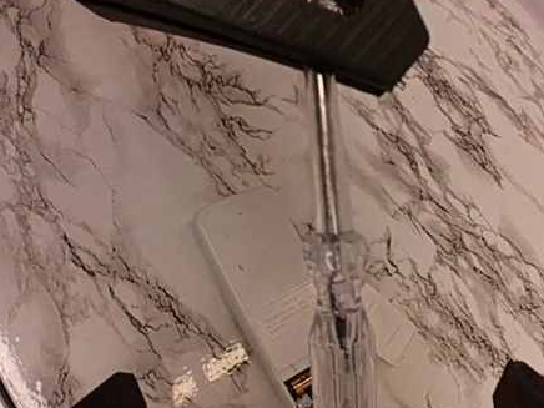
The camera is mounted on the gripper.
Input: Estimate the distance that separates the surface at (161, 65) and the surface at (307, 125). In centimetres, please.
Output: 11 cm.
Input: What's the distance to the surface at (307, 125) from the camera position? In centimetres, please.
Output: 30 cm.
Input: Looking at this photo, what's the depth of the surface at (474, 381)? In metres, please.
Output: 0.26 m.
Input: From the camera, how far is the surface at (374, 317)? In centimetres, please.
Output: 26 cm.
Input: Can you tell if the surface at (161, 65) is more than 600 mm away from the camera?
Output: No.
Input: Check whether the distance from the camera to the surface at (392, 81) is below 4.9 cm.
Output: No.
